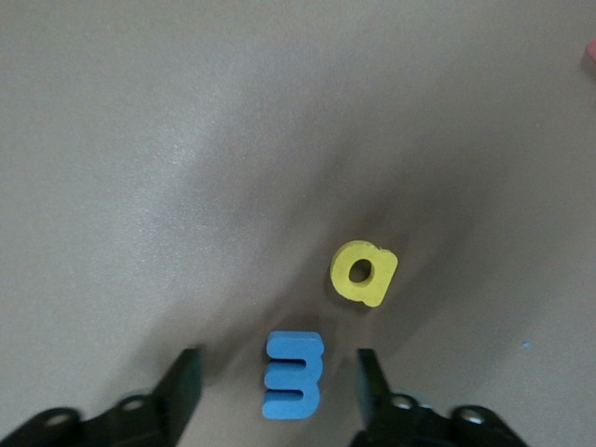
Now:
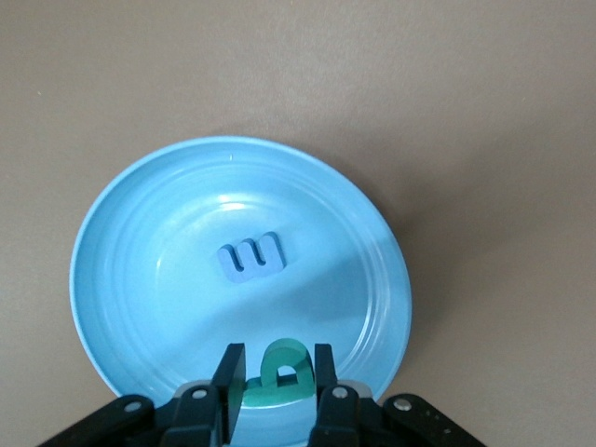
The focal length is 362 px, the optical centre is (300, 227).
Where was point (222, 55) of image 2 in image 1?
out of view
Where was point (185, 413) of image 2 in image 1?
on the gripper
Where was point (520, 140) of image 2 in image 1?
out of view
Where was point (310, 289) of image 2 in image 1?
out of view
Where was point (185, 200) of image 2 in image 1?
out of view
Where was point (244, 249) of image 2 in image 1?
out of view
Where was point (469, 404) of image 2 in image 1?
out of view
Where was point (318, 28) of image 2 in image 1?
out of view
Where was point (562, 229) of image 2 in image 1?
out of view
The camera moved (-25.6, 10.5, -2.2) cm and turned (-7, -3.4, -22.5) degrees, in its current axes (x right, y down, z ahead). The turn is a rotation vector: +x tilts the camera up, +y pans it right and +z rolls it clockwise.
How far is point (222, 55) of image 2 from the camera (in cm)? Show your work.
Match in image 1: out of view, so can't triangulate
Depth ≈ 19.8 cm
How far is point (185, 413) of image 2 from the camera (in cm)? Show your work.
Match in image 1: it moves with the camera, so can't triangulate
Depth ≈ 10.6 cm
